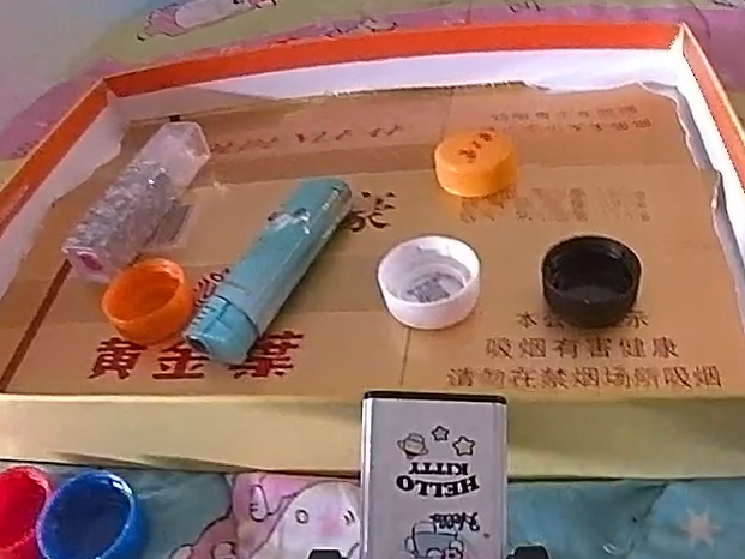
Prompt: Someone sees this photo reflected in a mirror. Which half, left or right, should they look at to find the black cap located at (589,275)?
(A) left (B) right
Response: A

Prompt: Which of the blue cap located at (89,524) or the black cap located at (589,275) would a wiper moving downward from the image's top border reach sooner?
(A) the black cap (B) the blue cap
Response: A

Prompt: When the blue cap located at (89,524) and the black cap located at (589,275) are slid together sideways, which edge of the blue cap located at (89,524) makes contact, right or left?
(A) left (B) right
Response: B

